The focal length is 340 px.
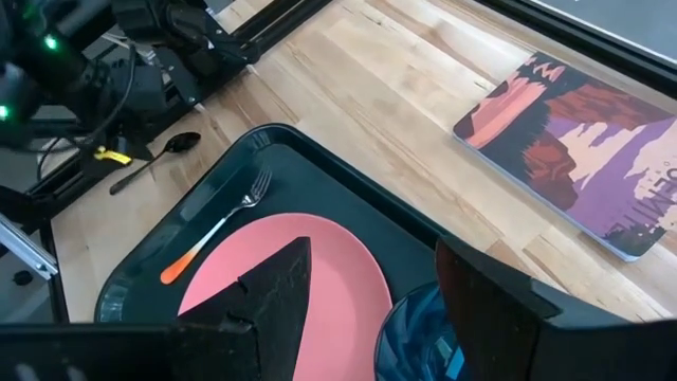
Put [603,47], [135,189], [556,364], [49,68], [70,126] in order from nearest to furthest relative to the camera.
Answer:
[556,364] → [49,68] → [603,47] → [70,126] → [135,189]

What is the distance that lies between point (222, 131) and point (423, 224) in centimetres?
34.6

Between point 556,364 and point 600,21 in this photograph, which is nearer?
point 556,364

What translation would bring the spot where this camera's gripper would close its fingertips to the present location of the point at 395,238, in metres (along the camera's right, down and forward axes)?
(0.045, 0.033, 0.269)

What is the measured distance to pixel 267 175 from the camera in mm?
466

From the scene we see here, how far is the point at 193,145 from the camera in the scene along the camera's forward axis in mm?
535

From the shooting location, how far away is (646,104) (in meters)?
0.357

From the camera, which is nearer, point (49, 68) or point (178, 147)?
point (49, 68)

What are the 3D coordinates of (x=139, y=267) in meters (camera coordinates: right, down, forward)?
(-0.272, 0.100, 0.449)

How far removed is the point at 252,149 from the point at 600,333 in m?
0.476

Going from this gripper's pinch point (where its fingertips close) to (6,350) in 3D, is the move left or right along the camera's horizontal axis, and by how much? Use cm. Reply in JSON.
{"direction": "left", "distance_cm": 4.5}

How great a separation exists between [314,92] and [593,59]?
0.356m

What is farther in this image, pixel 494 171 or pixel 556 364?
pixel 494 171

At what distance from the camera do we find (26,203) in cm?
52.9

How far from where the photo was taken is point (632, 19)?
1.319 ft

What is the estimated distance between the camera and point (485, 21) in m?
0.474

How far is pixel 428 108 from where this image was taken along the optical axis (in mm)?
441

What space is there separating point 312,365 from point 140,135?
41.3 cm

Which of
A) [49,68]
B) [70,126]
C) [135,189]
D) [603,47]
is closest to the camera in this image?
[49,68]

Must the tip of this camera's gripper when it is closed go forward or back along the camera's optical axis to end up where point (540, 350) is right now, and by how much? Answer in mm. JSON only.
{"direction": "back", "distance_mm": 50}

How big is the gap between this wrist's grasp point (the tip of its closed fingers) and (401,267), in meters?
0.266

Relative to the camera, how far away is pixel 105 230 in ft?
1.684

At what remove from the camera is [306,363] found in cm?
34.2

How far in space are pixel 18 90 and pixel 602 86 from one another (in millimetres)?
600

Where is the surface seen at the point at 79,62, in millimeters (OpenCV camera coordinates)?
(-289, -140, 369)

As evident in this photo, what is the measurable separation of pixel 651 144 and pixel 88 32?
3.177 feet

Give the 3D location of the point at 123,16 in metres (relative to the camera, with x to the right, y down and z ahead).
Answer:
(-0.290, -0.229, 0.442)
